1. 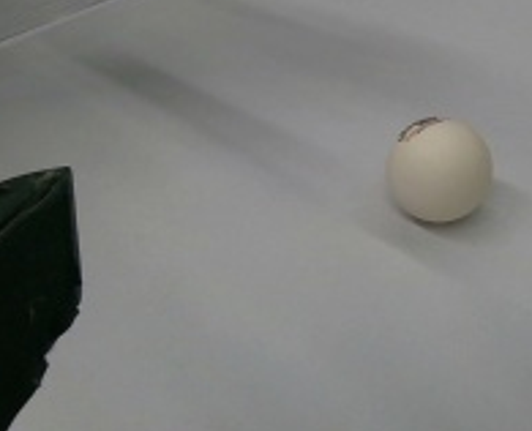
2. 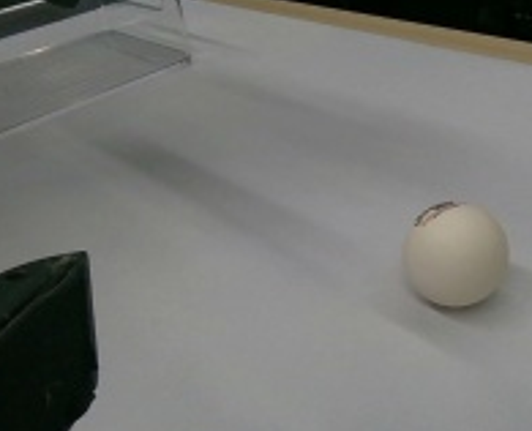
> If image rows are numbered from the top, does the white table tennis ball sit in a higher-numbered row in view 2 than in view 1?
Yes.
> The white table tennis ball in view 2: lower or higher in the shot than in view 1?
Lower.
